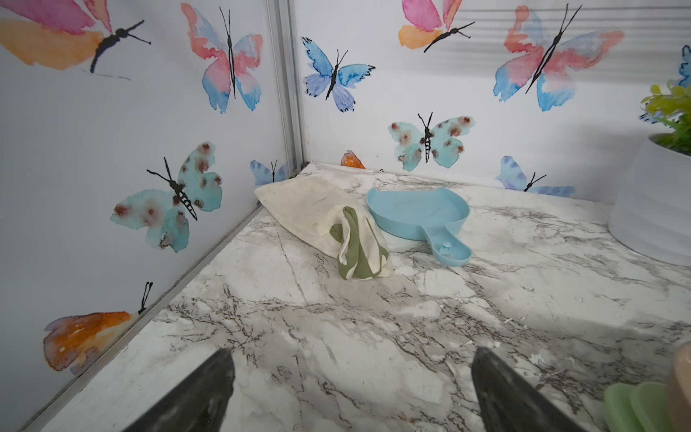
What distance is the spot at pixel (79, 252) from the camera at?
Roughly 22.3 centimetres from the viewpoint.

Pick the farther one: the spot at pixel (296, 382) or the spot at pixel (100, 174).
My answer is the spot at pixel (100, 174).

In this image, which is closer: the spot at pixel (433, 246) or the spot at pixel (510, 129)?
The closer one is the spot at pixel (433, 246).

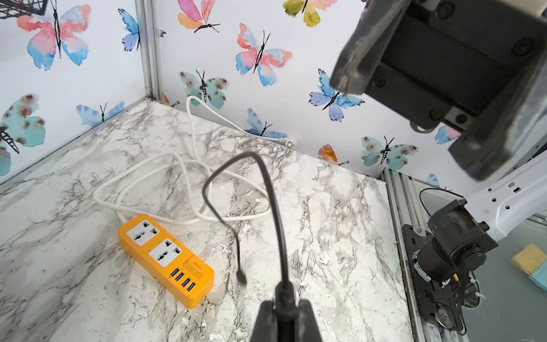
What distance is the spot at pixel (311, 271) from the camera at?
Roughly 43.6 centimetres from the viewpoint.

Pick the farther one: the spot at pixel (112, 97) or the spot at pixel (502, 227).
My answer is the spot at pixel (112, 97).

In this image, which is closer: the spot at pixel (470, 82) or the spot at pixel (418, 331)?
The closer one is the spot at pixel (470, 82).

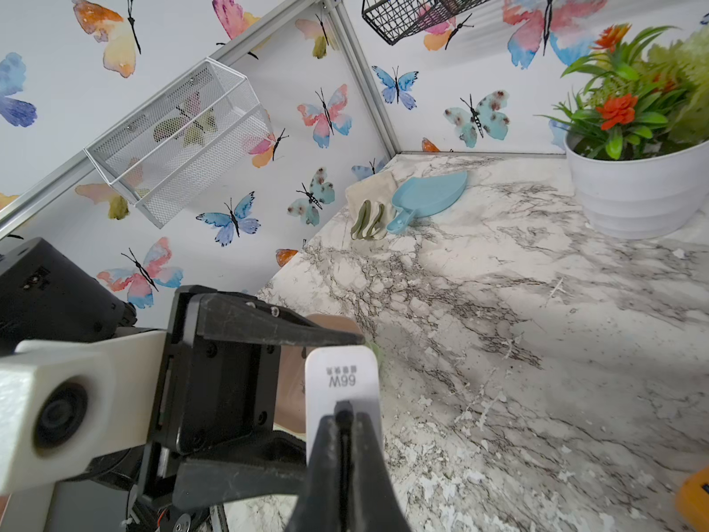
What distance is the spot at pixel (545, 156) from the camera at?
Roughly 53.2 centimetres from the viewpoint.

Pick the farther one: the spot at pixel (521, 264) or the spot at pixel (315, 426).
My answer is the spot at pixel (521, 264).

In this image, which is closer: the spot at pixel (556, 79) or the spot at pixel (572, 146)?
The closer one is the spot at pixel (572, 146).

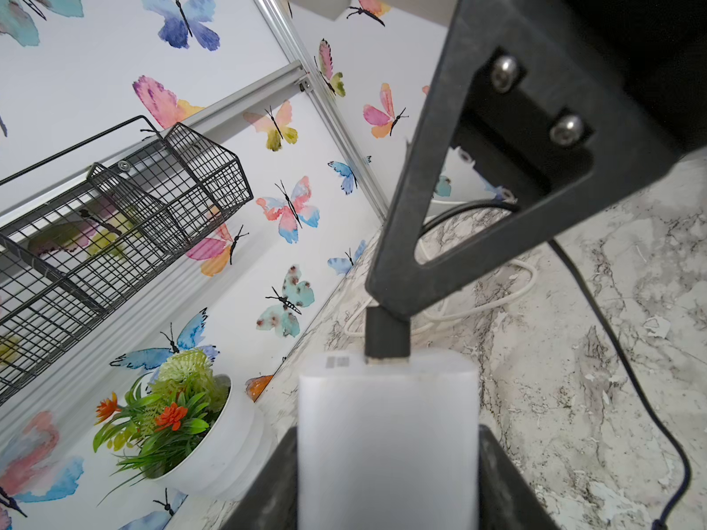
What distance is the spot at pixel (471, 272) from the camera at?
Roughly 6.9 centimetres from the viewpoint.

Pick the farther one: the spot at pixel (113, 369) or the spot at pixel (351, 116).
My answer is the spot at pixel (351, 116).

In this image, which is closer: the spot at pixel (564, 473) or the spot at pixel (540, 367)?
The closer one is the spot at pixel (564, 473).

